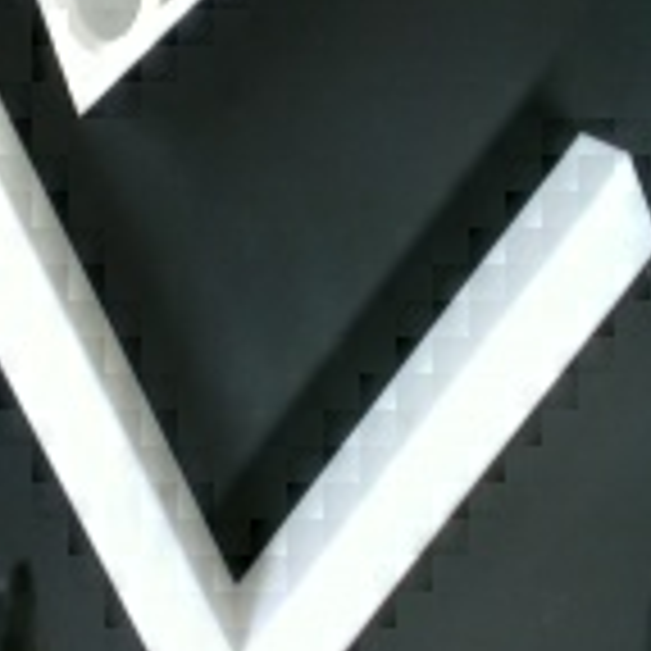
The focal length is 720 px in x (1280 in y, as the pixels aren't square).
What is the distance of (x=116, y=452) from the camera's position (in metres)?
0.21

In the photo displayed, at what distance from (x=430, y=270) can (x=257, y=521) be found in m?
0.08

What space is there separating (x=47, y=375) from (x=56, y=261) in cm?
2.1

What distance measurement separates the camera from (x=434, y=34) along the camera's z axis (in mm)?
240

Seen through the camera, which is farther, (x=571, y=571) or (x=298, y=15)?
(x=571, y=571)

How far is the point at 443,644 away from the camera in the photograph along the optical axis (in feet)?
0.90

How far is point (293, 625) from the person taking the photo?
232 mm

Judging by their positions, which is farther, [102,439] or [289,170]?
[289,170]

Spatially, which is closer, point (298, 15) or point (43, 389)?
point (43, 389)

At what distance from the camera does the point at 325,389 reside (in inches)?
9.98

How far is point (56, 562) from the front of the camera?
249 mm

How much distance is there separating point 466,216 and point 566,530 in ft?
0.26

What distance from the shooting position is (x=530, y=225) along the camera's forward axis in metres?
0.24

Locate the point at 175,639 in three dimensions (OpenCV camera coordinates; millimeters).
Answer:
(-47, 55, 227)

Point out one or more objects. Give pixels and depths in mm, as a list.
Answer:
- border wall (52, 257): 214 mm

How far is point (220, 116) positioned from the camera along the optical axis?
234 mm

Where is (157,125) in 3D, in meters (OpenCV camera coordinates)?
(-0.055, -0.037, 0.232)
